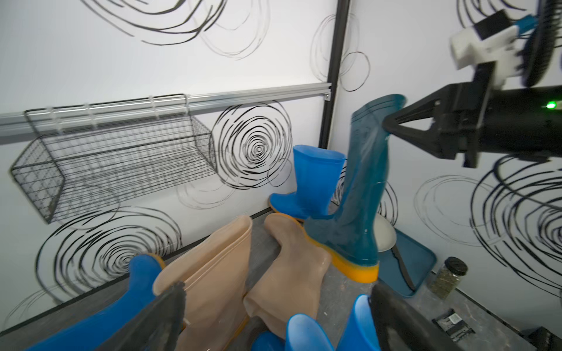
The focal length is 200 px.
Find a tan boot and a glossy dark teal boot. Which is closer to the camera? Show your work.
Tan boot: at (284, 295), depth ≈ 43.2 cm
Glossy dark teal boot: at (340, 232), depth ≈ 32.4 cm
Depths: 32.4 < 43.2
Closer: glossy dark teal boot
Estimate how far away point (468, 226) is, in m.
0.53
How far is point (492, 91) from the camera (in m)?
0.19
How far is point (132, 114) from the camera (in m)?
0.41
